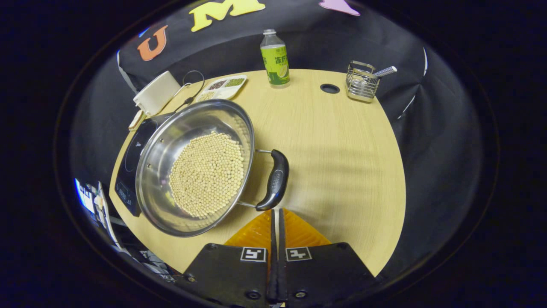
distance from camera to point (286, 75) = 30.9 centimetres
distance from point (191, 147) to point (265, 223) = 25.8 centimetres
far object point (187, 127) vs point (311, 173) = point (187, 127)
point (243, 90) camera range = 37.4 centimetres
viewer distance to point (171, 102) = 45.8 centimetres
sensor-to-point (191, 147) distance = 27.1 centimetres
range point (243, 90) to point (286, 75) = 14.4 centimetres
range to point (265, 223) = 11.2 centimetres
